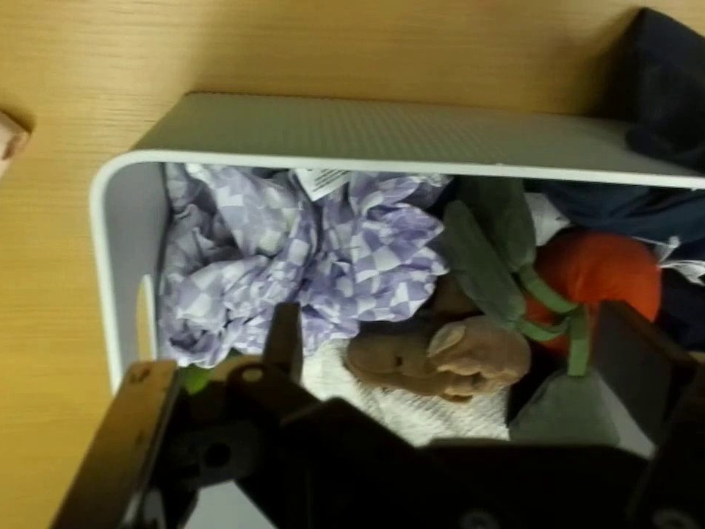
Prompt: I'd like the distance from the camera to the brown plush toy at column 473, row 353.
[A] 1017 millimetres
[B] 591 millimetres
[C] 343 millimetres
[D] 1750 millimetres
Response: C

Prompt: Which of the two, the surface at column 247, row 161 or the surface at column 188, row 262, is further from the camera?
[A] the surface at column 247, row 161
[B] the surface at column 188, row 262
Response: B

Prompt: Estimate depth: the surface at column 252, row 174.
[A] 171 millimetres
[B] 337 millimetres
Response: B

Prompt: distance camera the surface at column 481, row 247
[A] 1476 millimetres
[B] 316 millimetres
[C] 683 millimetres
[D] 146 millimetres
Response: B

